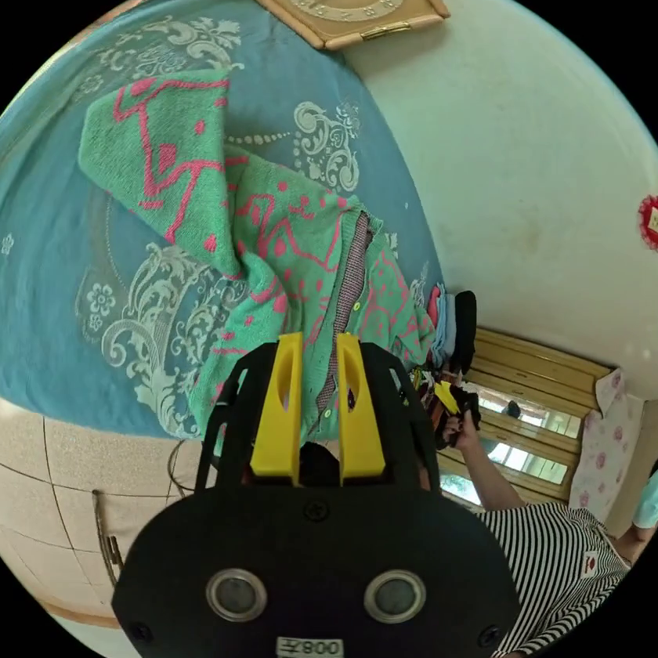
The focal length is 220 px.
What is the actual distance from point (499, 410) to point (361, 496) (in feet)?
7.025

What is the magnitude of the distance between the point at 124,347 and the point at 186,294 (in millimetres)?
124

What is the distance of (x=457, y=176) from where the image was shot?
665 millimetres

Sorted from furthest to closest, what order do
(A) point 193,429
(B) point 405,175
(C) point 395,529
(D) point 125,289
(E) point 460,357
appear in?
1. (E) point 460,357
2. (B) point 405,175
3. (A) point 193,429
4. (D) point 125,289
5. (C) point 395,529

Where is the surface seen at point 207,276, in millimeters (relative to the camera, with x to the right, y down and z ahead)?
(-192, -87, 312)

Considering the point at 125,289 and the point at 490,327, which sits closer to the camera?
the point at 125,289

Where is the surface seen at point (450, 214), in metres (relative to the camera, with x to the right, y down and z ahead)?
(0.569, -0.540, 0.872)

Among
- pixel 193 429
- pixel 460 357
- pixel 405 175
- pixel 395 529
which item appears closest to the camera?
pixel 395 529

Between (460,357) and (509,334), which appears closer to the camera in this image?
(460,357)

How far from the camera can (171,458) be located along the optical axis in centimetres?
82.6

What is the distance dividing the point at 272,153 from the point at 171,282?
303mm

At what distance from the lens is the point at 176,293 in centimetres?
27.9

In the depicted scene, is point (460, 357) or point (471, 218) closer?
point (471, 218)

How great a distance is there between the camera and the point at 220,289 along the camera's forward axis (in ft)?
1.102

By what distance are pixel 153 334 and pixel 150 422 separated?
153mm

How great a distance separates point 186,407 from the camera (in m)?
0.316

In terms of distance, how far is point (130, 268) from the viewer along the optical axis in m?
0.215

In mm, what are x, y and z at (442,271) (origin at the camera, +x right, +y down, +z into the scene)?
(748, -383, 1320)

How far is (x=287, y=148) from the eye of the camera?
355mm

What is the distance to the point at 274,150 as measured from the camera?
0.337 meters

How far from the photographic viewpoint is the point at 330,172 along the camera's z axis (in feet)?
1.486

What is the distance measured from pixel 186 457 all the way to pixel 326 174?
135.7cm

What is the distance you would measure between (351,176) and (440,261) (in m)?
0.965
